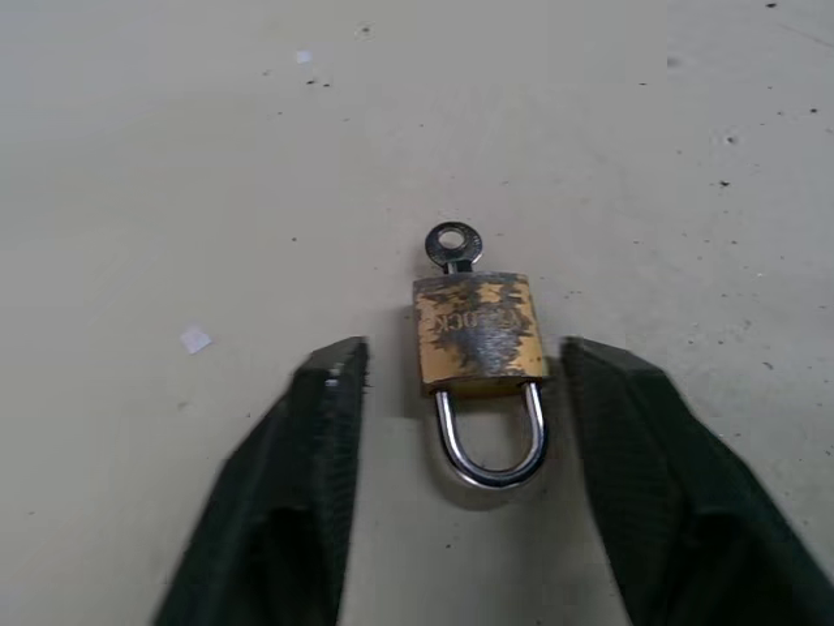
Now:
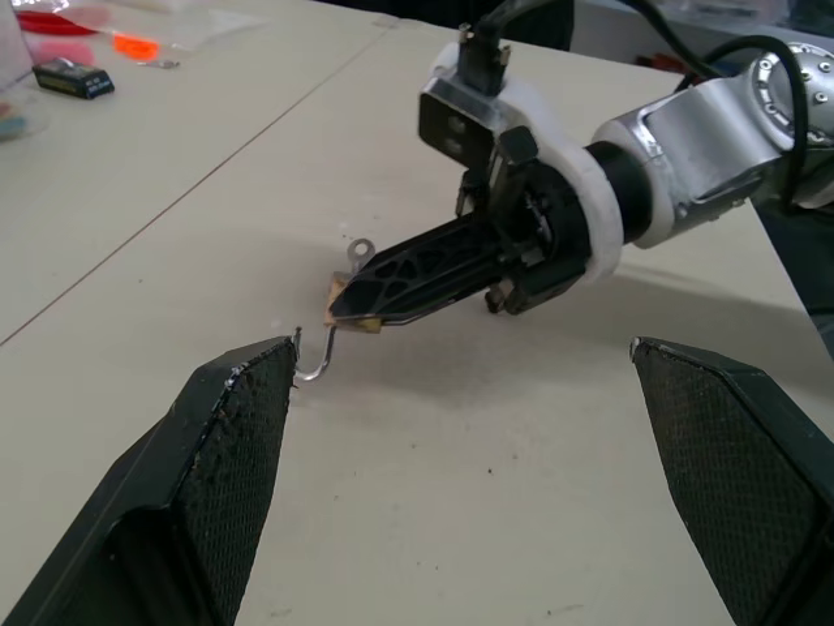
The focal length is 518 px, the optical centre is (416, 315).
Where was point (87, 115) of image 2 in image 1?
out of view
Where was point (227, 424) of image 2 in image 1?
on the gripper
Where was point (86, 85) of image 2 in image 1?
out of view
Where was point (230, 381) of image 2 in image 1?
on the gripper
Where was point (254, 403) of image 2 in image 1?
on the gripper
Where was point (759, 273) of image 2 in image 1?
out of view
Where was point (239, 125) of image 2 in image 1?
out of view
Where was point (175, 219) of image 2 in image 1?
out of view
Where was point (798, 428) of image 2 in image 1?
on the gripper
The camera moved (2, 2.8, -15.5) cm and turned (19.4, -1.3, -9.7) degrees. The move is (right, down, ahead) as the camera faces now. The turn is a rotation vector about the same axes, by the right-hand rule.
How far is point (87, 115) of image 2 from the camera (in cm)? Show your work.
In image 1: out of view, so can't triangulate
Estimated depth ≈ 36.9 cm
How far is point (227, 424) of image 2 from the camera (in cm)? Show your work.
In image 1: it moves with the camera, so can't triangulate
Estimated depth ≈ 7.0 cm
